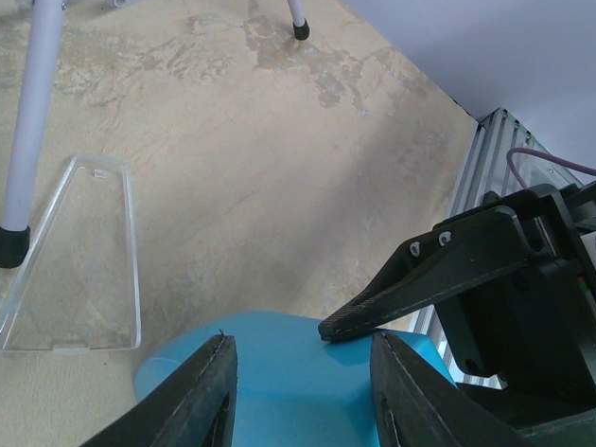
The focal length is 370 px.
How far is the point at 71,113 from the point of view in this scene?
0.294 m

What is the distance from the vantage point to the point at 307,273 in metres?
0.335

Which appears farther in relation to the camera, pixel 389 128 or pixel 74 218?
pixel 389 128

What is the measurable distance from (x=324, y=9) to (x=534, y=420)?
21.61 inches

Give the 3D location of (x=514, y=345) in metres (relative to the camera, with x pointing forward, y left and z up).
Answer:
(0.152, -0.090, -0.051)

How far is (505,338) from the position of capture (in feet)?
0.511

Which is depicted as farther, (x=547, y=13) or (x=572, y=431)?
(x=547, y=13)

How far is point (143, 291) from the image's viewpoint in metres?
0.265

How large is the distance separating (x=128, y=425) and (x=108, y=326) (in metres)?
0.221

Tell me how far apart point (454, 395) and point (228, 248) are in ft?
0.861

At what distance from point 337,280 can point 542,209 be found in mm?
218

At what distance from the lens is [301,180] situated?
0.375m

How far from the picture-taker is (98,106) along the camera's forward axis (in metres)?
0.307

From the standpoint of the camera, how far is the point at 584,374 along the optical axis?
0.414ft

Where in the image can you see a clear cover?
(69, 265)

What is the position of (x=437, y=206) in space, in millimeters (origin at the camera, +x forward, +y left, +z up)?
(460, -174, 21)

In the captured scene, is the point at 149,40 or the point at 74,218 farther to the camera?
the point at 149,40

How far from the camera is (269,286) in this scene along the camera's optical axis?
312mm
